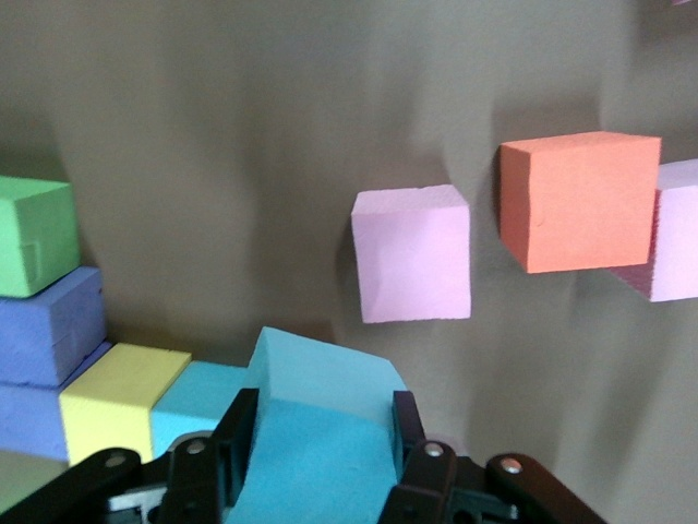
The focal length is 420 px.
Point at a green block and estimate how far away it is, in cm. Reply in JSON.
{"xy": [33, 235], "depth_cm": 24.8}
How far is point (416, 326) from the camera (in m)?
0.301
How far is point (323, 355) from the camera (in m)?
0.176
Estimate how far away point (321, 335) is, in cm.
30.9
